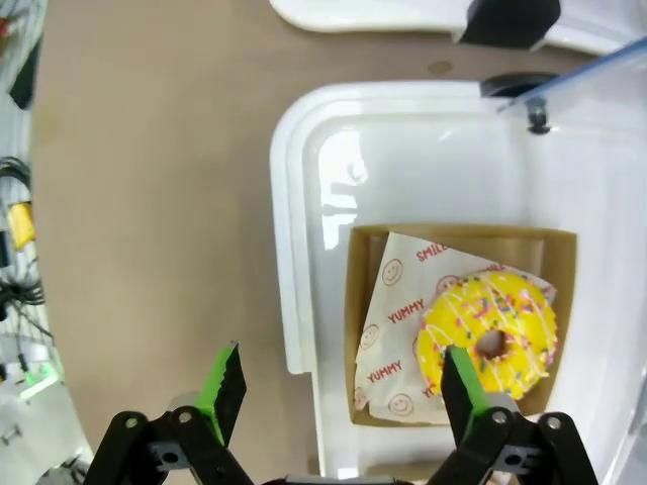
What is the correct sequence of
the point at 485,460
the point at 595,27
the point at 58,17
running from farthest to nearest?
the point at 58,17 > the point at 595,27 > the point at 485,460

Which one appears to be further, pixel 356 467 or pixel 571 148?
pixel 356 467

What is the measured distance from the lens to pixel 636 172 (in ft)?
0.656

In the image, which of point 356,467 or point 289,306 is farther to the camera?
point 356,467

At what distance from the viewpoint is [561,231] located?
18.7 centimetres

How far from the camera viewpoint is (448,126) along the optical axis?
21.1cm

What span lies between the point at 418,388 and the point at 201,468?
192 millimetres

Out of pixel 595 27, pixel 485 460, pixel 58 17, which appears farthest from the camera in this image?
pixel 58 17

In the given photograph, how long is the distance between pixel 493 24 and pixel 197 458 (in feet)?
0.791

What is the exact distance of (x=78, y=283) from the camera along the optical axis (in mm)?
271

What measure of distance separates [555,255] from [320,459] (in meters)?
0.221

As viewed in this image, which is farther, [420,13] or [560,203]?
[560,203]

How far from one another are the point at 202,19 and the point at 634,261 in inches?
14.79

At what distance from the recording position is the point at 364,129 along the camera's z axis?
0.707 feet

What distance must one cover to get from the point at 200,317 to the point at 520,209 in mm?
239

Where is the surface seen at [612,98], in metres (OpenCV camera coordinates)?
(0.200, -0.106, 0.181)

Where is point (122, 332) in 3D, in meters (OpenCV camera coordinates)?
(-0.170, 0.069, 0.274)

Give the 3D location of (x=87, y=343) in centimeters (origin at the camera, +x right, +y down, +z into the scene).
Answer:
(-21.8, 8.4, 28.2)

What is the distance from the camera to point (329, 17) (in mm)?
191

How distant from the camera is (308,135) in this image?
0.209 m

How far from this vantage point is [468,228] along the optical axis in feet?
0.659

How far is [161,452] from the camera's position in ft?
0.293

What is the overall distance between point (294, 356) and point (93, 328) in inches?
7.61
